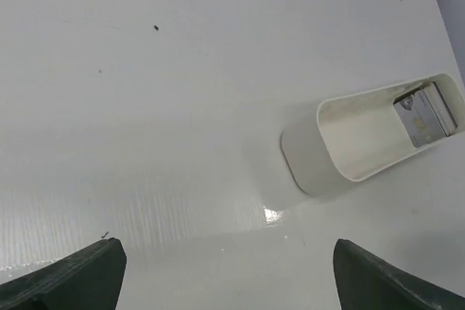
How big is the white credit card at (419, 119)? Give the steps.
True span ≈ 8.7 cm
Edge pixels: (407, 95), (431, 141)
Span in the image = √((431 - 407)² + (141 - 95)²) = 52 px
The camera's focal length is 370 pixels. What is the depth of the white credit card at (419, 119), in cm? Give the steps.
Depth = focal length × true span / span in the image = 370 × 8.7 / 52 = 61.9 cm
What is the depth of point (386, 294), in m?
0.095
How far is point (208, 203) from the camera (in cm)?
41.1
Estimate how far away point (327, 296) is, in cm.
46.3
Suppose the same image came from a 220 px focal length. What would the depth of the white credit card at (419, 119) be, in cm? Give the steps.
Depth = focal length × true span / span in the image = 220 × 8.7 / 52 = 36.8 cm
